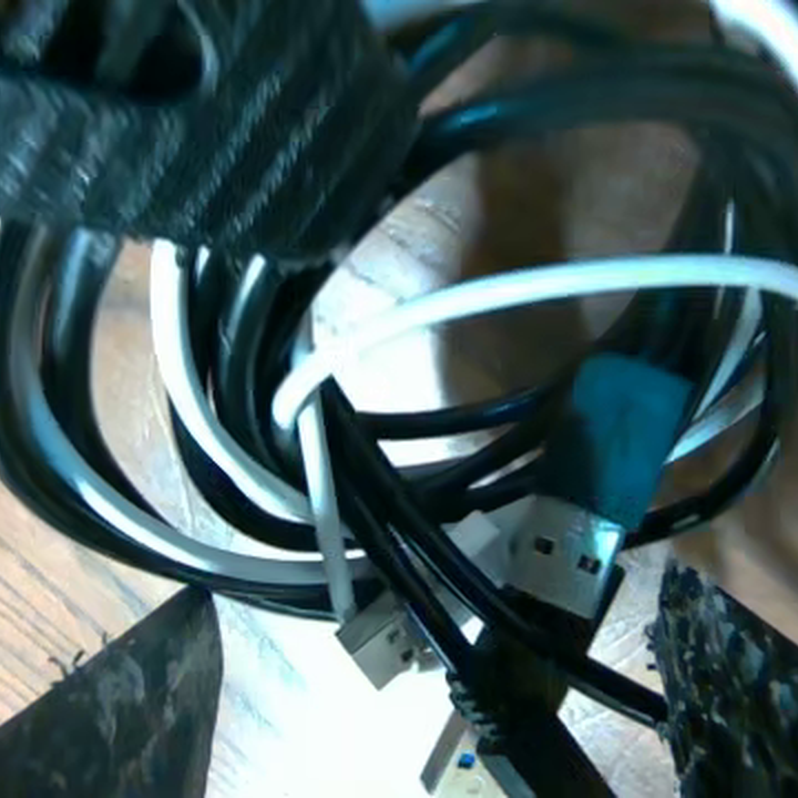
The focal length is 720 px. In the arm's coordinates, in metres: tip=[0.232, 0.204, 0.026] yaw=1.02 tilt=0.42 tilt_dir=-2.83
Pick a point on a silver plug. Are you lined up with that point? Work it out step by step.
Silver plug: at (548, 553)
Where the gripper would land: (420, 656)
Error right in the picture ≈ 0.016 m
Error up in the picture ≈ 0.014 m
Picture right, in the arm's axes = (cos(yaw), sin(yaw)) = (cos(1.02), sin(1.02)) = (0.523, 0.852)
Picture up, in the arm's axes = (-sin(yaw), cos(yaw)) = (-0.852, 0.523)
Move = error right × picture right + error up × picture up = 0.016 × (0.523, 0.852) + 0.014 × (-0.852, 0.523) = (-0.004, 0.021) m
Target = tip + move = (0.232, 0.204) + (-0.004, 0.021) = (0.228, 0.225) m
Distance to move = √((-0.004)² + 0.021²) = 0.021 m
Lined up (within 0.02 m)? 0.021 ≥ 0.02, so no
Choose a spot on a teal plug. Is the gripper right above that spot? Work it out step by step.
Teal plug: at (623, 422)
Where the gripper would land: (420, 656)
Error right in the picture ≈ 0.024 m
Error up in the picture ≈ 0.031 m
Picture right, in the arm's axes = (cos(yaw), sin(yaw)) = (cos(1.02), sin(1.02)) = (0.523, 0.852)
Picture up, in the arm's axes = (-sin(yaw), cos(yaw)) = (-0.852, 0.523)
Move = error right × picture right + error up × picture up = 0.024 × (0.523, 0.852) + 0.031 × (-0.852, 0.523) = (-0.014, 0.037) m
Target = tip + move = (0.232, 0.204) + (-0.014, 0.037) = (0.218, 0.241) m
Distance to move = √((-0.014)² + 0.037²) = 0.040 m
Lined up (within 0.02 m)? 0.040 ≥ 0.02, so no
